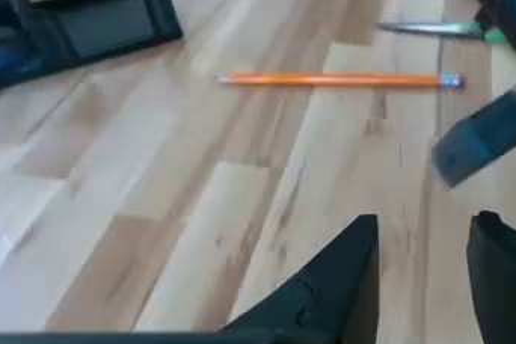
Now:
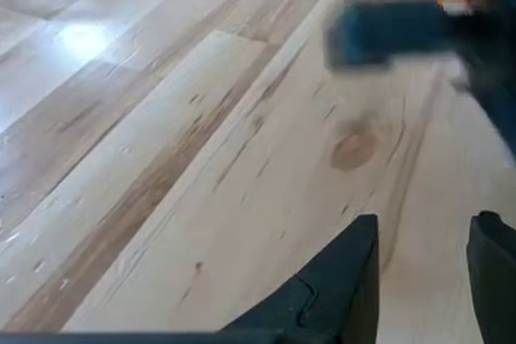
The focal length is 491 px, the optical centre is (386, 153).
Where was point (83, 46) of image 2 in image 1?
[102, 201]
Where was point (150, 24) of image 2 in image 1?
[159, 167]
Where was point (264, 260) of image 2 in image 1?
out of view
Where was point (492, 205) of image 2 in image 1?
hidden
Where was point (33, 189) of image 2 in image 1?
out of view
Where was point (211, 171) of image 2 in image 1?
hidden
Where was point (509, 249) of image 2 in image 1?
on the gripper
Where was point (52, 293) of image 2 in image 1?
out of view
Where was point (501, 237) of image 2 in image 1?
on the gripper
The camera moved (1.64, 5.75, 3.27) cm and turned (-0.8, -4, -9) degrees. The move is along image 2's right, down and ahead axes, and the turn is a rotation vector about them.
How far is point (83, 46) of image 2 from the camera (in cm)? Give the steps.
In image 1: (102, 201)
Lens distortion: small
Without the rotation = (102, 201) rotated by (0.8, 4, 9) degrees = (143, 152)
Shift in y = 152 - 46 = 106 px
Pixels from centre = 152 - 153 = -1 px
Depth = (focal length * move down - pixels from centre * move ahead) / shift = (491 * 5.75 - (-1) * 3.27) / 106 = (2823.25 - (-3.27)) / 106 = 2826.52 / 106 = 26.7 cm
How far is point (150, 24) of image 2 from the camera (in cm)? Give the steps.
In image 1: (159, 167)
Lens distortion: small
Without the rotation = (159, 167) rotated by (0.8, 4, 9) degrees = (200, 128)
Shift in y = 128 - 24 = 104 px
Pixels from centre = 128 - 153 = -25 px
Depth = (focal length * move down - pixels from centre * move ahead) / shift = (491 * 5.75 - (-25) * 3.27) / 104 = (2823.25 - (-81.75)) / 104 = 2905 / 104 = 27.9 cm
